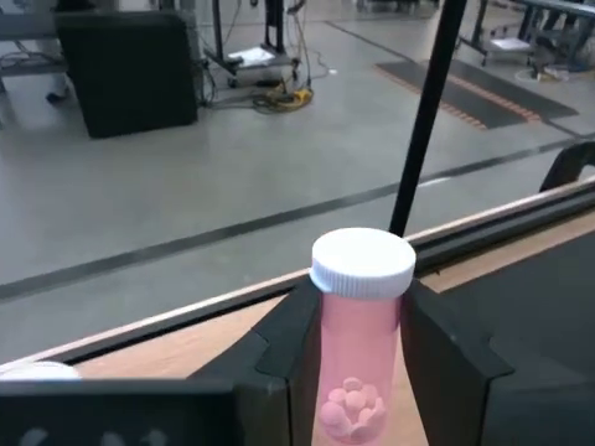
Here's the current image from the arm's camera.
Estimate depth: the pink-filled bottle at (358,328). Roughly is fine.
10 cm
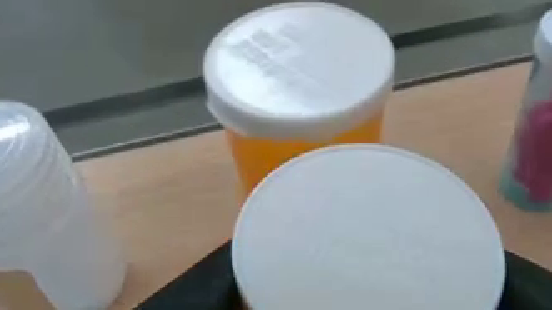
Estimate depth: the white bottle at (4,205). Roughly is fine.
12 cm
